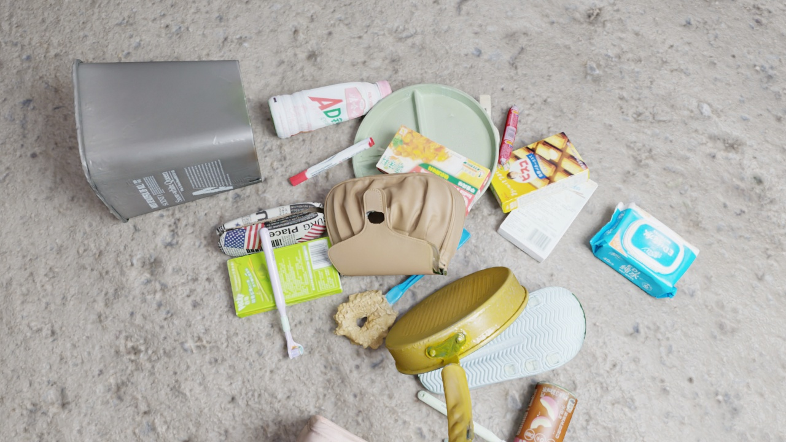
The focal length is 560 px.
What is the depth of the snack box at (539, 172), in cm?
87.2
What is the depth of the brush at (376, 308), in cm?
83.3
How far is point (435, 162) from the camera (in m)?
0.834
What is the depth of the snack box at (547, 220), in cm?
88.0
